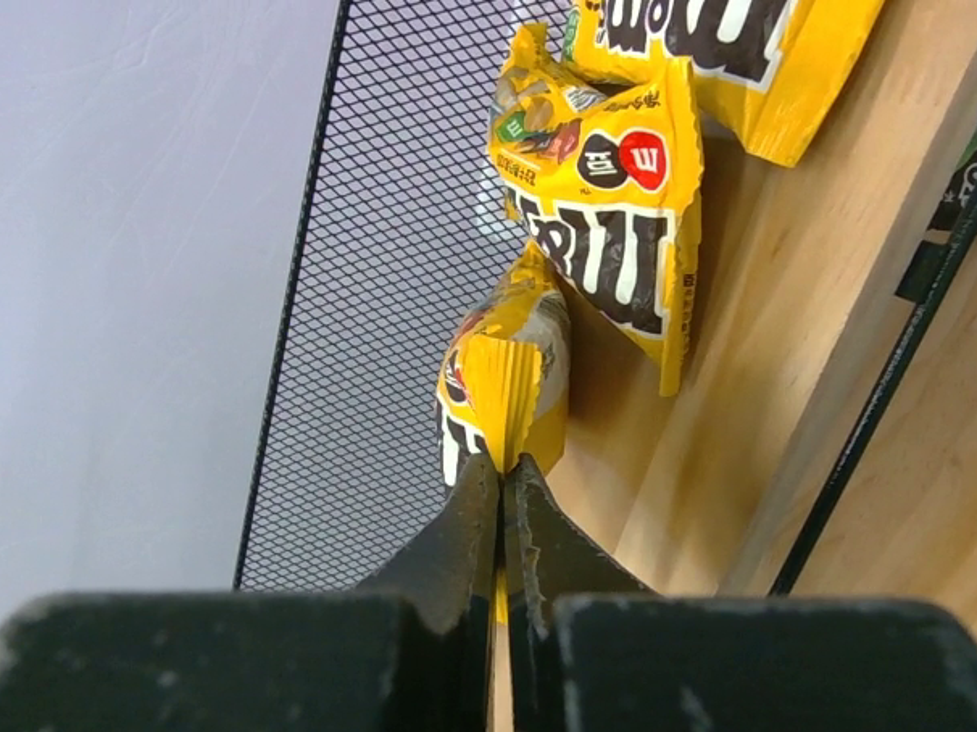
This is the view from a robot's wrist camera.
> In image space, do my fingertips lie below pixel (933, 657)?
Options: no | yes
no
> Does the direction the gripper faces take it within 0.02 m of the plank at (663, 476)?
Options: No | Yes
No
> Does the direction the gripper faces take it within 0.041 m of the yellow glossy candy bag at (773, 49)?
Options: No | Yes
No
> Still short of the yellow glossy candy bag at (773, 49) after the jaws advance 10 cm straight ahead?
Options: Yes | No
No
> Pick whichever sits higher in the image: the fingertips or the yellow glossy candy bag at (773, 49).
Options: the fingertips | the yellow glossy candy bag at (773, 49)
the yellow glossy candy bag at (773, 49)
